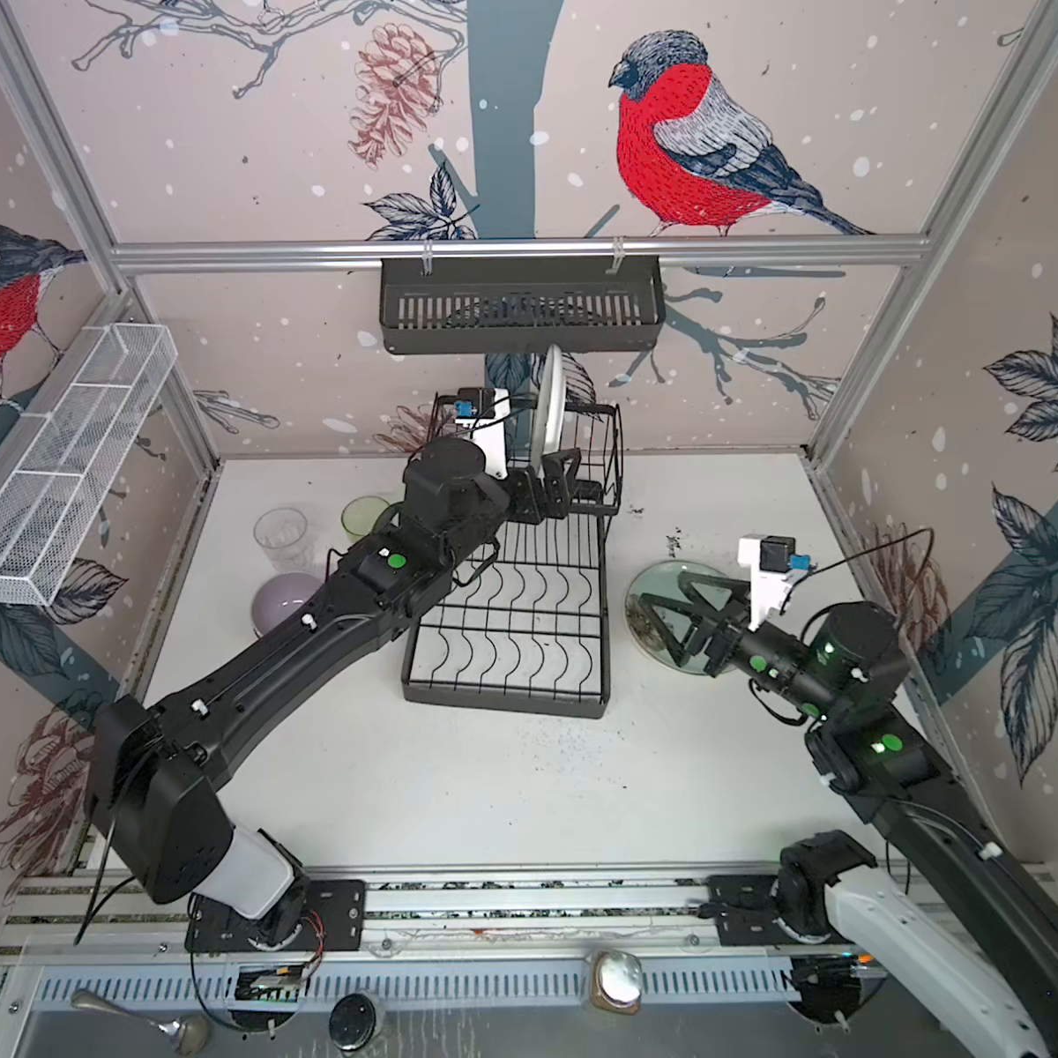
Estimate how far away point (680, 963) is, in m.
0.72
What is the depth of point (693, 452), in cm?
127.7
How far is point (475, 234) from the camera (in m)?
0.96
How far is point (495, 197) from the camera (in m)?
0.92
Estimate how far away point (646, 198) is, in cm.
92.4
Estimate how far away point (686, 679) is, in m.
0.92
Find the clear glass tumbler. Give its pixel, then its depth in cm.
(283, 534), 107.9 cm
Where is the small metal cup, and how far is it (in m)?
(614, 987), 0.618 m
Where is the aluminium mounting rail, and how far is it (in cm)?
(108, 912), 75.6 cm
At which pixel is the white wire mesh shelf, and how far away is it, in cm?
(33, 525), 73.0 cm
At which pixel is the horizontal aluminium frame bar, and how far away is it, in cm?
(383, 249), 96.3 cm
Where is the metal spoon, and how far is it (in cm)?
(188, 1031), 66.7 cm
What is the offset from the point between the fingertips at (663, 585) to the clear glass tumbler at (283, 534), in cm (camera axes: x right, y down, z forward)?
-53.5, -4.2, 36.8
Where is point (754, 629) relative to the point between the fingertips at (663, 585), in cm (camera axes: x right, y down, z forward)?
6.9, 3.5, -7.5
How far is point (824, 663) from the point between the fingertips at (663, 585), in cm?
18.6
